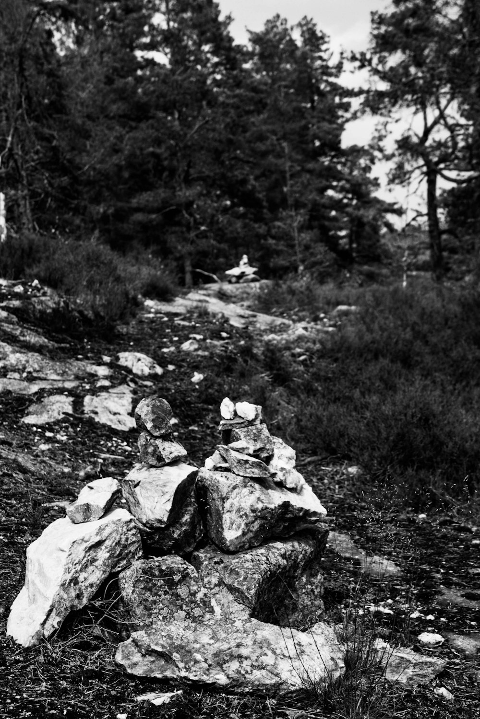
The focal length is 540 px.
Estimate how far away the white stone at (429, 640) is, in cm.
252.1
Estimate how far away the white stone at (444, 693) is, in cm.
209.4
